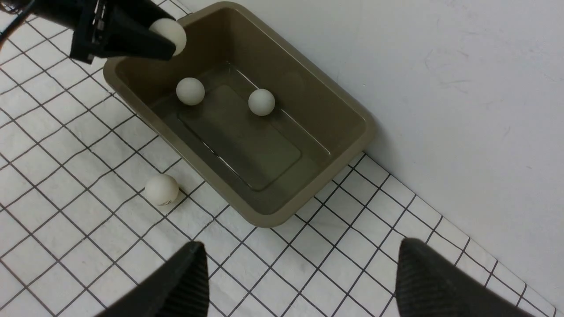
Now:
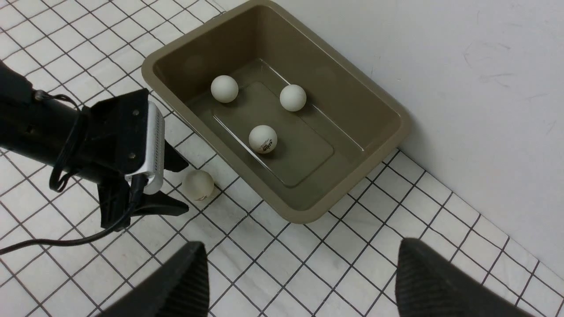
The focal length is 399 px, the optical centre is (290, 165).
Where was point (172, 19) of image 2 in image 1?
hidden
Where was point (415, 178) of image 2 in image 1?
[380, 182]
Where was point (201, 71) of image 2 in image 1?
[166, 73]
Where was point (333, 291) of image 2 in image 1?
[299, 295]
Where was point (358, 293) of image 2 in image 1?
[324, 296]
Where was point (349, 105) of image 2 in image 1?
[316, 109]
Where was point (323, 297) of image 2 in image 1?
[289, 301]
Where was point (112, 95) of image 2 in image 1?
[72, 96]
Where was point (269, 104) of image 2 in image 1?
[237, 108]
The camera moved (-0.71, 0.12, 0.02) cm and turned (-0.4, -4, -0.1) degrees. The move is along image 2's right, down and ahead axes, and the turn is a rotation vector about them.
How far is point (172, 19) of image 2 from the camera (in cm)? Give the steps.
In image 1: hidden, so can't triangulate
Depth by eye ≈ 66.7 cm
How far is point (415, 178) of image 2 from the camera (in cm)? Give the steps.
In image 1: (380, 182)
Lens distortion: small
Corrected for the turn = (380, 182) rotated by (0.4, 4, 0.1) degrees = (410, 180)
Shift in x = 410 - 415 = -5 px, too small to triangulate
Depth by eye ≈ 58.7 cm
